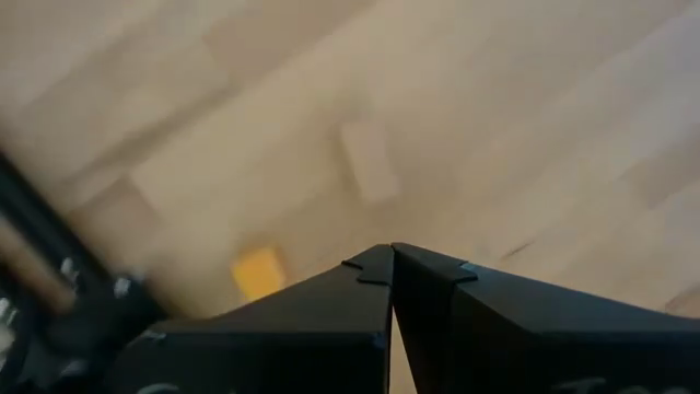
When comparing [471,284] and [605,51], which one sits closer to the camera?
[471,284]

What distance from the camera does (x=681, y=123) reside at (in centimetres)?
34.8

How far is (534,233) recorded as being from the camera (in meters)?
0.361

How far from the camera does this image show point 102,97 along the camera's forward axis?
0.936ft

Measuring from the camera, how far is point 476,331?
0.054 m

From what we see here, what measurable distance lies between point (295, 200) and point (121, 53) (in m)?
0.184

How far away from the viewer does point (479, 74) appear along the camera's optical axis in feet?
1.076

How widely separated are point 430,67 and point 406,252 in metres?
0.275

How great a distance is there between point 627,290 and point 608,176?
0.419ft

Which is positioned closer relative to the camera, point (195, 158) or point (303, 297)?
point (303, 297)

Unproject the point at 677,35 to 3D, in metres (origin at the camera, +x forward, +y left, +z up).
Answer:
(0.333, -0.307, 0.156)

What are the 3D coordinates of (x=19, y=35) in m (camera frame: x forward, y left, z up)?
(0.270, 0.257, 0.126)

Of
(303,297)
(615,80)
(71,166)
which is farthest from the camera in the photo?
(615,80)

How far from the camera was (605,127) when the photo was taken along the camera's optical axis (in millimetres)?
336

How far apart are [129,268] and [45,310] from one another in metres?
0.066

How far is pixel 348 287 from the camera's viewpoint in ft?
0.197

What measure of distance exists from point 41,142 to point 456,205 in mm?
363

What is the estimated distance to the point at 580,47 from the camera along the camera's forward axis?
1.051ft

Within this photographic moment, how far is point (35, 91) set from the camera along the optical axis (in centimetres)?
27.7

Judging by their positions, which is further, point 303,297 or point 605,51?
point 605,51

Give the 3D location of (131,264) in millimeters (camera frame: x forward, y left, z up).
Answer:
(308, 194, -56)

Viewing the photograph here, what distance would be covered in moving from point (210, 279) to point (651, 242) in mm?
443

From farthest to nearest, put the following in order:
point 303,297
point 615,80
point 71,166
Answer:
point 615,80 > point 71,166 > point 303,297
